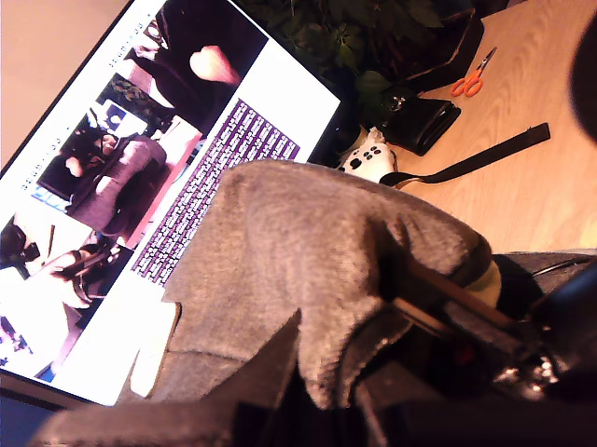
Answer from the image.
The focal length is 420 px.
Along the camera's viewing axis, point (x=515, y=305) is 16 cm out.
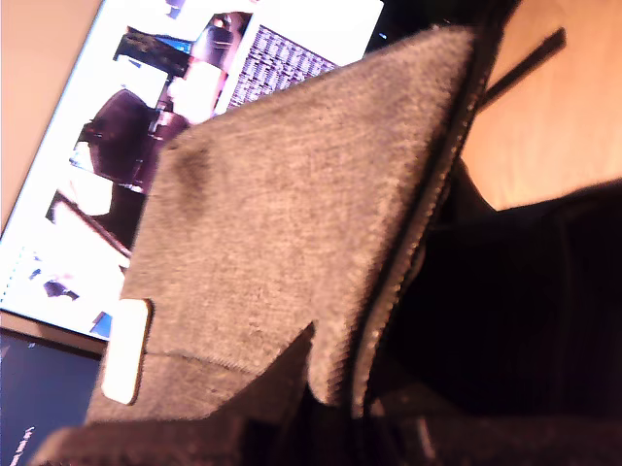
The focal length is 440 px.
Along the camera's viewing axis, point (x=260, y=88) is 56 cm out.
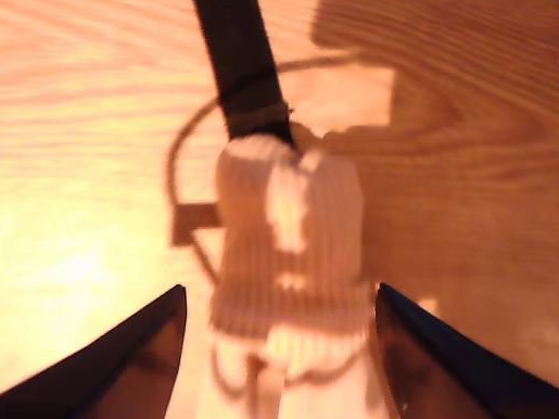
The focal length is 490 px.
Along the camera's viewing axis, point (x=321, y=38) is 21 cm out.
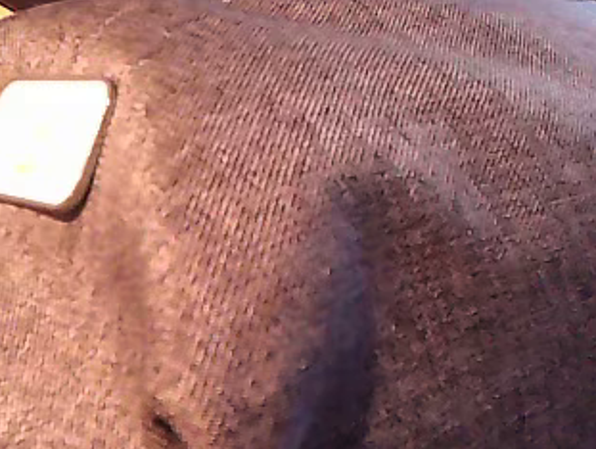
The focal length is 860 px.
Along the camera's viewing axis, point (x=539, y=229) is 16 cm out.
